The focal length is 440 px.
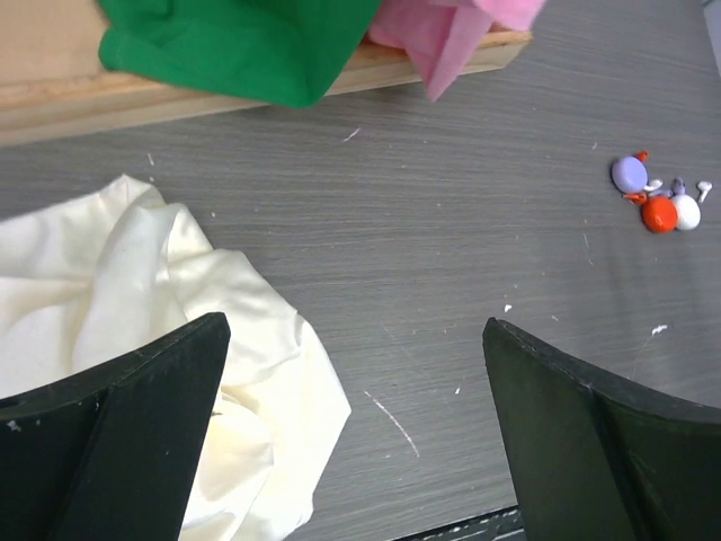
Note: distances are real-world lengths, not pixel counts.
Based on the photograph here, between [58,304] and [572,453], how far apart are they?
0.269m

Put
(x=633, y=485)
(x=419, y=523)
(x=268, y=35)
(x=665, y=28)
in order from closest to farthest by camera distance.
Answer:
(x=633, y=485), (x=268, y=35), (x=419, y=523), (x=665, y=28)

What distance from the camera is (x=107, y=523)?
81 mm

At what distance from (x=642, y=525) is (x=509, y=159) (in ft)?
1.602

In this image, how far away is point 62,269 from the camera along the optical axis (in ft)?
1.008

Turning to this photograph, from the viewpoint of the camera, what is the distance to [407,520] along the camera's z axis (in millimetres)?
382

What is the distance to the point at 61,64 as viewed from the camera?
34.6 cm

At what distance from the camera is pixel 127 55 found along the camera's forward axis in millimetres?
311

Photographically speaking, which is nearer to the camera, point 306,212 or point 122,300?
point 122,300

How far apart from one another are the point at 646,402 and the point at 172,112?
386 millimetres

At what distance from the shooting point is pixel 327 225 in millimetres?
409

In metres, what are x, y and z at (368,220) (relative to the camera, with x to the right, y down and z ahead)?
(0.008, -0.050, 0.426)

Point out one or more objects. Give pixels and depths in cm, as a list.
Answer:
- cream cloth (134,292): 25.5 cm

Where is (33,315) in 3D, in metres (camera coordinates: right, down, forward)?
(-0.184, 0.024, 0.245)

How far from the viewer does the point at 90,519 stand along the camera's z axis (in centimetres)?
7.6

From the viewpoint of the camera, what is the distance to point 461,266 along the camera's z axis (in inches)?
17.94

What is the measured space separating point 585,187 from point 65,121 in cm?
54.7

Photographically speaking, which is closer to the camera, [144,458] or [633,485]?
[633,485]
